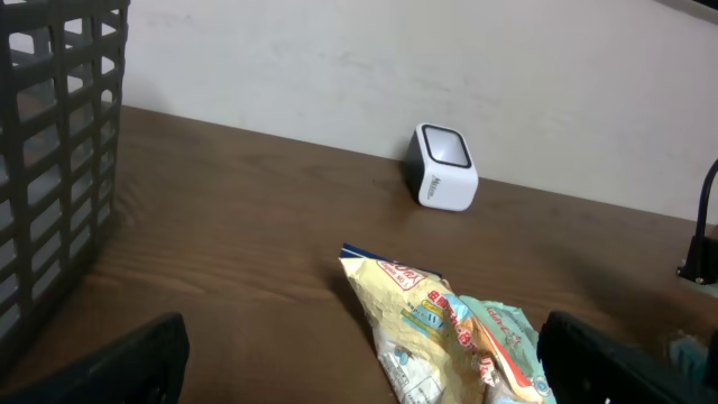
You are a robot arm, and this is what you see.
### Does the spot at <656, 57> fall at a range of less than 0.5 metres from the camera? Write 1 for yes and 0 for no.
0

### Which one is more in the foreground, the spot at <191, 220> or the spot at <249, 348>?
The spot at <249, 348>.

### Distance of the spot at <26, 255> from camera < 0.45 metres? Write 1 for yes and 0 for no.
1

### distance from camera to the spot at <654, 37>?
0.595 metres.

